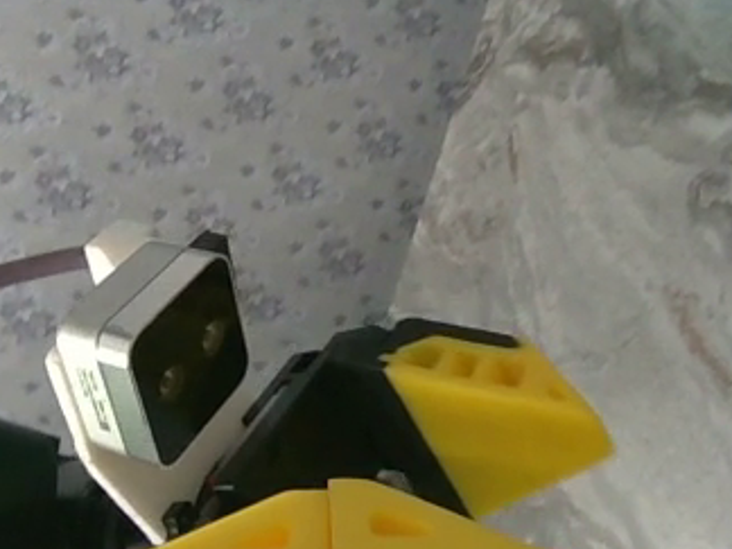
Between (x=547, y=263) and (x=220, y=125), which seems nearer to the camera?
(x=547, y=263)

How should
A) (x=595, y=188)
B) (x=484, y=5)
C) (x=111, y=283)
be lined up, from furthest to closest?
(x=484, y=5), (x=595, y=188), (x=111, y=283)

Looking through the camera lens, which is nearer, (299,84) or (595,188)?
(595,188)

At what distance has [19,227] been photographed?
71.7cm

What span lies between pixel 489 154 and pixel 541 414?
1.539ft

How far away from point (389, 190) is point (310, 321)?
0.144 metres

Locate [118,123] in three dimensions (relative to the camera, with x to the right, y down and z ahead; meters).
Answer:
(-0.207, -0.127, 0.722)

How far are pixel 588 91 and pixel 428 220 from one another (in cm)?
20.5

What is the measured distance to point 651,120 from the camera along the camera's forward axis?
0.525 m

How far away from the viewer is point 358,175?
0.812 meters

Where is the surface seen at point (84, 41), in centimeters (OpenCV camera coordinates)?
(-22.9, -19.0, 69.3)

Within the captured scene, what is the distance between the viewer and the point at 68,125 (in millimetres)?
708

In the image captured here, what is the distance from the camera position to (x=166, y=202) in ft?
2.479

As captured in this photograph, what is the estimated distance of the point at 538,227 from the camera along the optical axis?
23.97 inches

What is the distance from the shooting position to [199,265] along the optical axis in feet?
0.704

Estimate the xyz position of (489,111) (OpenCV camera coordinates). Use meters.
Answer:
(0.097, -0.130, 0.698)

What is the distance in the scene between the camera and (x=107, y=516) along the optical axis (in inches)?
10.77

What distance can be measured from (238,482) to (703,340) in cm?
30.5

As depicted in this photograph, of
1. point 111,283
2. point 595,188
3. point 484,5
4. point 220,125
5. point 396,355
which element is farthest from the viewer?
point 484,5

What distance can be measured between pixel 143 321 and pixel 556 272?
0.421 meters

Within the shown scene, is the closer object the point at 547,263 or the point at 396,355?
the point at 396,355

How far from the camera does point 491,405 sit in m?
0.243

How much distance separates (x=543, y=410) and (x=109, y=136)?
57.1cm
